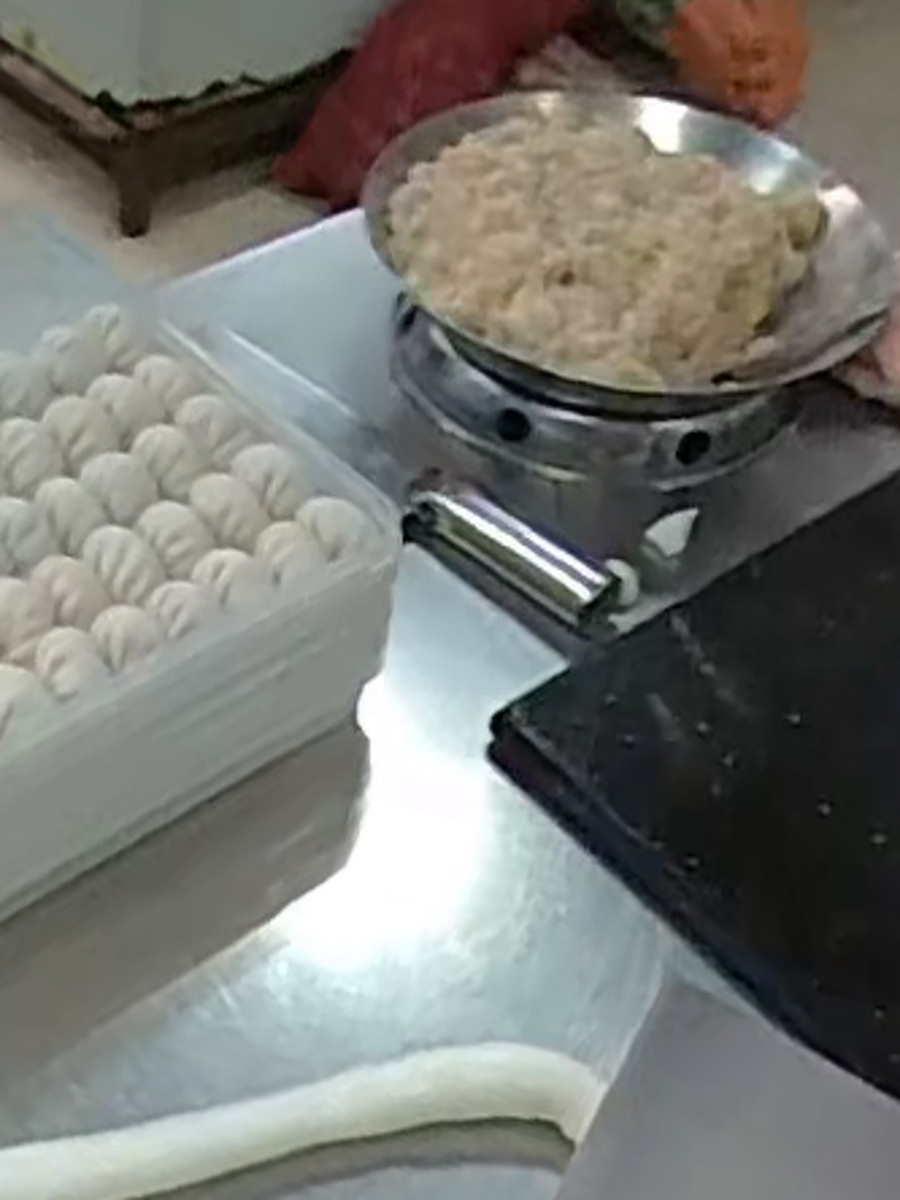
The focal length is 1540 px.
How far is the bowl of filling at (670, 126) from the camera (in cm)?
89.0
